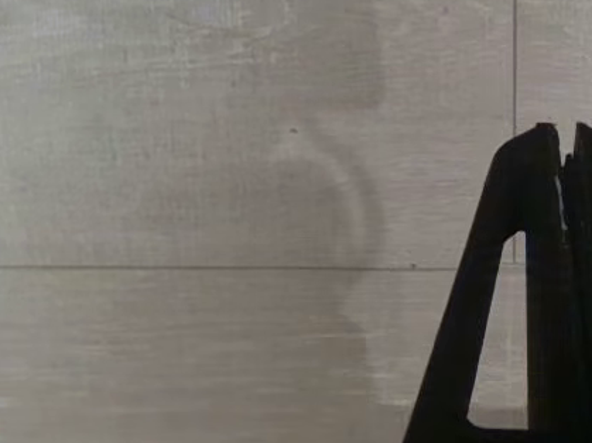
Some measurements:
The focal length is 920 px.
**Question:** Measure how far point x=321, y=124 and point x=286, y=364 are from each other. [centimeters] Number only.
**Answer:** 14.2

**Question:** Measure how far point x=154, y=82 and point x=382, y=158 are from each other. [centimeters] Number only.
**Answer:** 12.6

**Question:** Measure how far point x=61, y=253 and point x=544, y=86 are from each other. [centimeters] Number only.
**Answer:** 28.3

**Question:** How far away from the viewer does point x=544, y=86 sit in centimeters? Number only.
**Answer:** 45.8

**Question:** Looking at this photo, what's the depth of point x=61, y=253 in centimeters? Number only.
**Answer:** 54.6

